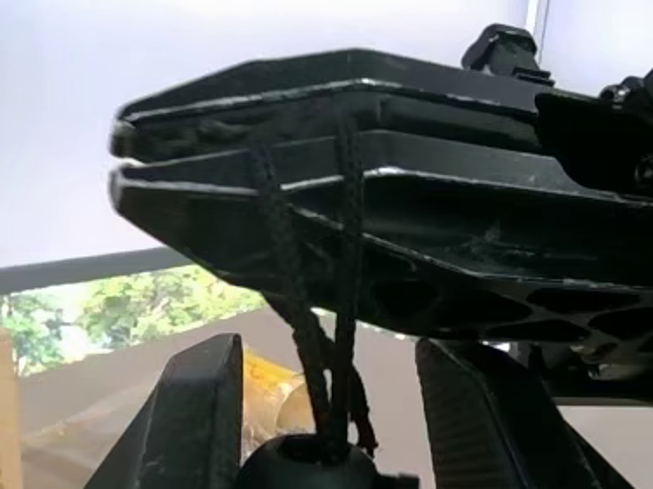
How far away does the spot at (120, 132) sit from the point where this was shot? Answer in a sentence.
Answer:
It's 8.5 cm away.
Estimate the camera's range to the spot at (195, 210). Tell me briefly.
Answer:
Around 7.9 cm.
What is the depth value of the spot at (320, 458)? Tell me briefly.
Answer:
About 8.4 cm.
